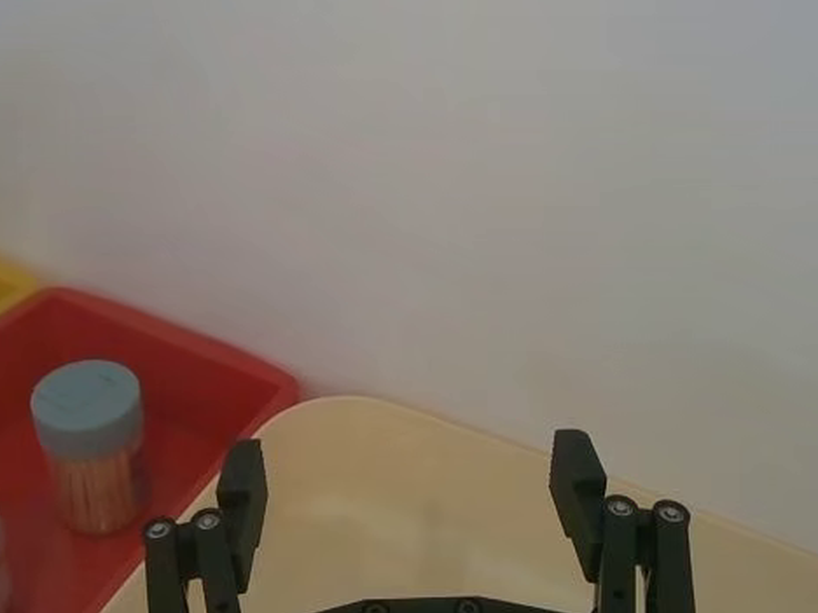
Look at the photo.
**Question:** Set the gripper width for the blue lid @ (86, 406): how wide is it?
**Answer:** Around 49 mm across.

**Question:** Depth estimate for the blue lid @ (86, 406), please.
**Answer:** It's 324 mm away.

